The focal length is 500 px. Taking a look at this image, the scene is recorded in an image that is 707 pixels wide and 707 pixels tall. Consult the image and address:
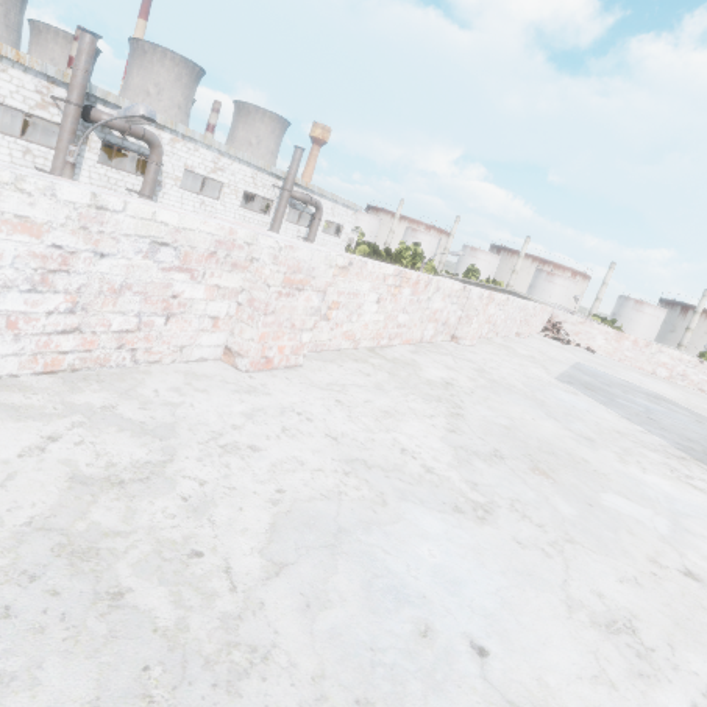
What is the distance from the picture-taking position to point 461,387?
14.7ft

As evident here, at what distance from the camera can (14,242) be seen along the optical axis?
72.5 inches

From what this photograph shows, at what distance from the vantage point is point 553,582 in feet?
6.28

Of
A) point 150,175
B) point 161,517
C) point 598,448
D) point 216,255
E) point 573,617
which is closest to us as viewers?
point 161,517

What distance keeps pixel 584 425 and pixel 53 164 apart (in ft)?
70.3

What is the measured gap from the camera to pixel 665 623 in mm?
1902

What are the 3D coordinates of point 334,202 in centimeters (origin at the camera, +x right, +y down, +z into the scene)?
(-137, -1145, 3701)

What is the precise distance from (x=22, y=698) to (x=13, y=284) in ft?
4.80

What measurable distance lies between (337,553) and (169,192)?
26.6 m

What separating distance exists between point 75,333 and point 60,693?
1.56 m

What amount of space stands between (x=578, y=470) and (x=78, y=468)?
292 cm

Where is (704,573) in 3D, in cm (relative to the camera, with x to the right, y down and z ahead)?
(169, 105, 243)

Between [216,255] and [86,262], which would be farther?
[216,255]

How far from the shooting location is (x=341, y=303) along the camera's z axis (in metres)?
4.01

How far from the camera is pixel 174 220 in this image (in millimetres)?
2373

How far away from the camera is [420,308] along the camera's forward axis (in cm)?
553

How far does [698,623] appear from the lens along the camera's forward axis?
1979 mm

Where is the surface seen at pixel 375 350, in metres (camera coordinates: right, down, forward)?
(0.21, -0.04, 4.79)

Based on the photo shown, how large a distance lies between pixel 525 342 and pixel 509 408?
6.41 m

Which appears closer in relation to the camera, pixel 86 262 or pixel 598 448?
pixel 86 262

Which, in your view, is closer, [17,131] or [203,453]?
[203,453]

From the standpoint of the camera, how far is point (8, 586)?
1167mm

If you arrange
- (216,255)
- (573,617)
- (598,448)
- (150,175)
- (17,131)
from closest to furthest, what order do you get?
1. (573,617)
2. (216,255)
3. (598,448)
4. (150,175)
5. (17,131)
